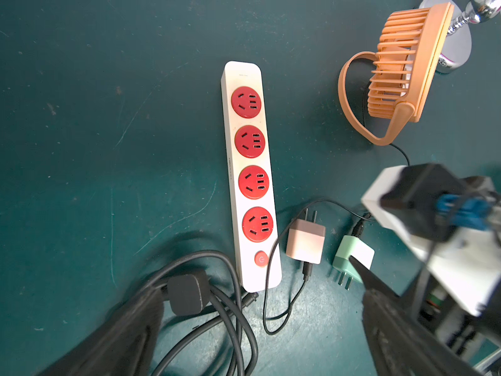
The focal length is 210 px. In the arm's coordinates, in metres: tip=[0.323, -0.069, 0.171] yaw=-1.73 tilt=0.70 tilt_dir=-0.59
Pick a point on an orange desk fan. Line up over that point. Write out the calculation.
Orange desk fan: pixel (415, 30)
Spot straight below the gripper: (221, 255)
Gap right in the picture ≈ 0.198 m
Gap up in the picture ≈ 0.228 m
Picture right, in the arm's axes = (cos(yaw), sin(yaw)) = (cos(-1.73), sin(-1.73)) = (-0.159, -0.987)
Picture up, in the arm's axes = (-sin(yaw), cos(yaw)) = (0.987, -0.159)
Move = gap right · picture right + gap up · picture up = 0.198 · (-0.159, -0.987) + 0.228 · (0.987, -0.159) = (0.194, -0.232) m
Goal = tip + move = (0.323, -0.069) + (0.194, -0.232) = (0.517, -0.301) m
Length of the move = √(0.194² + (-0.232)²) = 0.302 m
Lined up before moving (within 0.02 m)? 0.302 ≥ 0.02, so no
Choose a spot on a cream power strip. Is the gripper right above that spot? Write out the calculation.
Cream power strip: pixel (248, 150)
Spot straight below the gripper: (221, 255)
Gap right in the picture ≈ 0.027 m
Gap up in the picture ≈ 0.106 m
Picture right, in the arm's axes = (cos(yaw), sin(yaw)) = (cos(-1.73), sin(-1.73)) = (-0.159, -0.987)
Picture up, in the arm's axes = (-sin(yaw), cos(yaw)) = (0.987, -0.159)
Move = gap right · picture right + gap up · picture up = 0.027 · (-0.159, -0.987) + 0.106 · (0.987, -0.159) = (0.100, -0.044) m
Goal = tip + move = (0.323, -0.069) + (0.100, -0.044) = (0.423, -0.113) m
Length of the move = √(0.100² + (-0.044)²) = 0.109 m
Lined up (within 0.02 m)? 0.109 ≥ 0.02, so no
